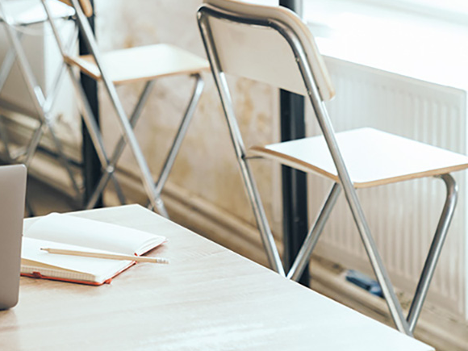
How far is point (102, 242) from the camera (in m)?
3.209
